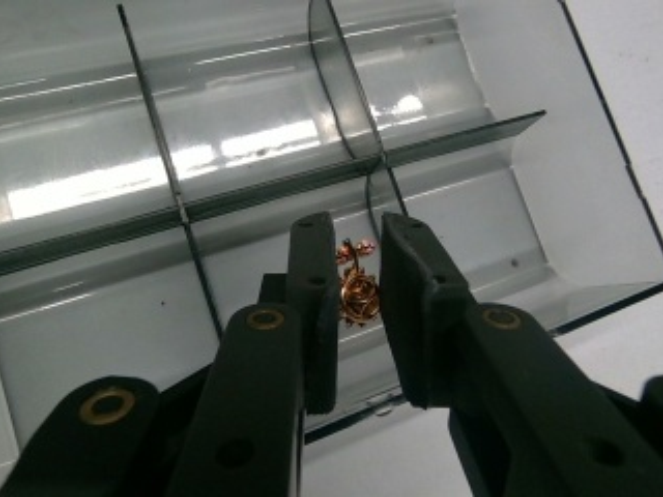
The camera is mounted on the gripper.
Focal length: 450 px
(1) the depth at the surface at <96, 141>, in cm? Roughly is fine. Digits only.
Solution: 14
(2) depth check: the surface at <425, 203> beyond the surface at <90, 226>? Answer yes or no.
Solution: Yes.
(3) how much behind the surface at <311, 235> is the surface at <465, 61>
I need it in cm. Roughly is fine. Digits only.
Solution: 7
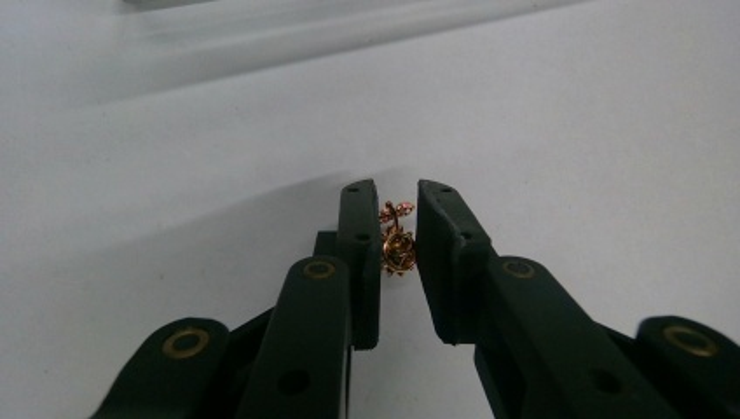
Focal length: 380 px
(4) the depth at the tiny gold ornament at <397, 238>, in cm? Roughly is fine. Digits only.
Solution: 11
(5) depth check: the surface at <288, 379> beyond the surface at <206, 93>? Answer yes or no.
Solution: No.
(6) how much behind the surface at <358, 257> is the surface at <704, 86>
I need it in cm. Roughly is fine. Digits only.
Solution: 9
